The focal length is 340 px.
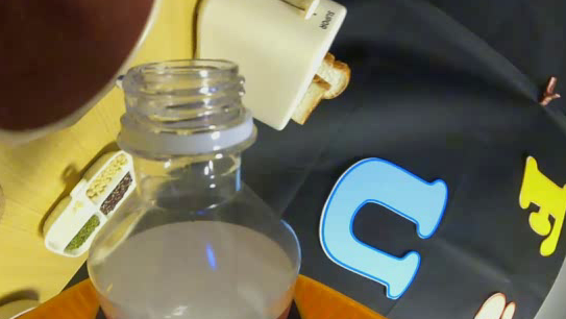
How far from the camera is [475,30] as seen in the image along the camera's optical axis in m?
0.97

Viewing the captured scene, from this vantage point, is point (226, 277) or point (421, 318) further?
point (421, 318)

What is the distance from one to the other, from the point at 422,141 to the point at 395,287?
0.40m

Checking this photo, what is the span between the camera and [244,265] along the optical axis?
0.09 meters

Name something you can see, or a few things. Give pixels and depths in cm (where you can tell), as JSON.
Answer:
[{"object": "cup", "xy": [29, 1]}, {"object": "toaster", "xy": [271, 43], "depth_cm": 35.2}, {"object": "bottle", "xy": [194, 262], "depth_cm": 8.4}]

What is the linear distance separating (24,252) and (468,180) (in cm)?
95.1

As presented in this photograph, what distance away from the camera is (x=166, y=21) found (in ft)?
1.05

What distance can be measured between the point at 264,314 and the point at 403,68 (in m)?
0.93

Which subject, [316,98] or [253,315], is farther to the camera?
[316,98]

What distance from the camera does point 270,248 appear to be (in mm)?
95

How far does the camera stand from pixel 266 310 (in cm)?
9.0

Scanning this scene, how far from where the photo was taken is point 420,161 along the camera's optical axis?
801mm

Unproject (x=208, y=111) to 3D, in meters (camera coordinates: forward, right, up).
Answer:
(0.079, -0.017, 0.013)

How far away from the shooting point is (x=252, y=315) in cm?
8.8

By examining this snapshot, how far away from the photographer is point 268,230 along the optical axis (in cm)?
9.7

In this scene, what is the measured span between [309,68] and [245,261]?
12.25 inches

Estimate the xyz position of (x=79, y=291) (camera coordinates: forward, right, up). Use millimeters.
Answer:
(107, -75, -62)

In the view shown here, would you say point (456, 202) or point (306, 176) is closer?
point (306, 176)
